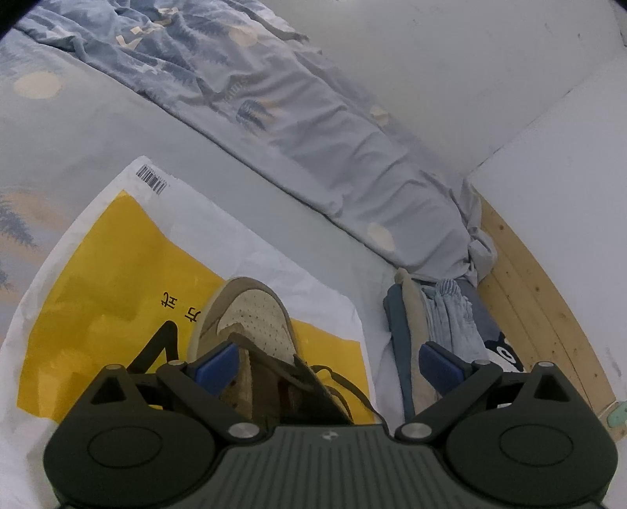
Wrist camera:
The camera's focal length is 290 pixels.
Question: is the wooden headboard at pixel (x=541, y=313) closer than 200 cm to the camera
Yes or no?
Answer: yes

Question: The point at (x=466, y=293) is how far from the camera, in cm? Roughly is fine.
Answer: ~92 cm

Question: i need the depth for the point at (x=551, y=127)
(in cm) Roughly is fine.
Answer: ~115 cm

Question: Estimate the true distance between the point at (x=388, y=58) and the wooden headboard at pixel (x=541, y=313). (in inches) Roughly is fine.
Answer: ~49 in

